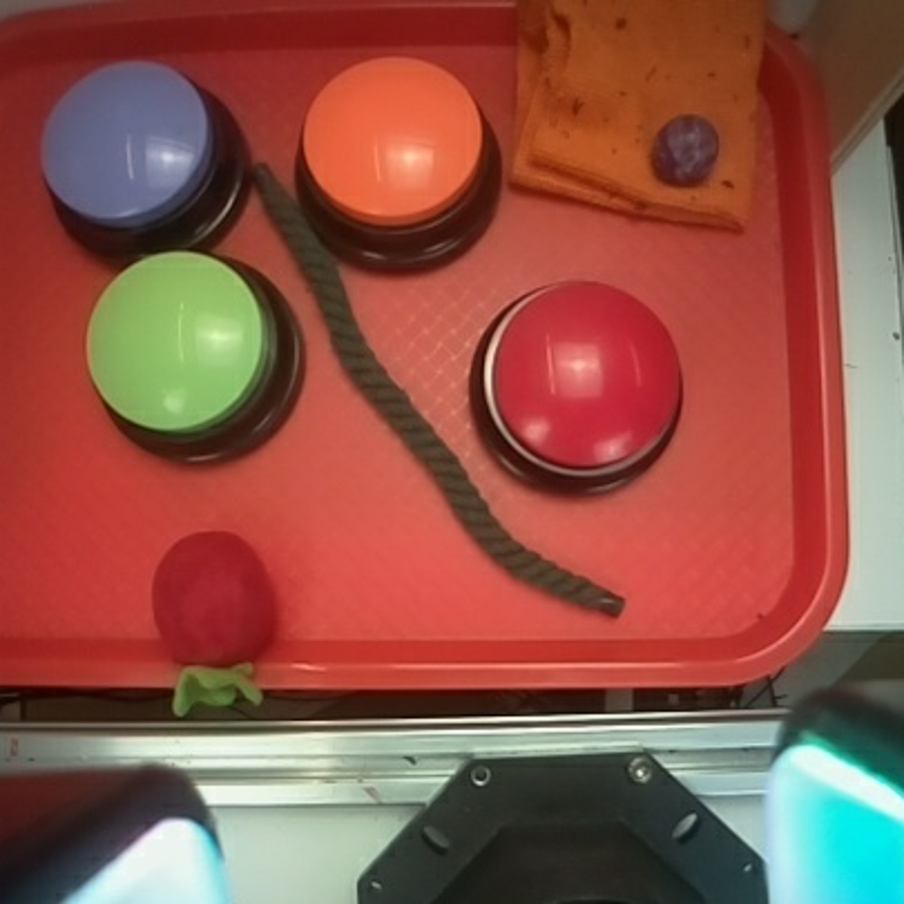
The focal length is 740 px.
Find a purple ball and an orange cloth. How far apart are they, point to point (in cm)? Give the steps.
Purple ball: at (688, 150), depth ≈ 28.9 cm
Orange cloth: at (632, 101), depth ≈ 29.9 cm
Gap in the image plane ≈ 3.3 cm
Depth gap = 29.9 - 28.9 = 1.0 cm
Total distance = √(gap in the image plane² + depth gap²) = √(3.3² + 1.0²) = 3.4 cm
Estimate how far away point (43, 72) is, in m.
0.32
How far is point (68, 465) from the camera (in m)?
0.30
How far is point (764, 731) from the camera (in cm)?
28.8
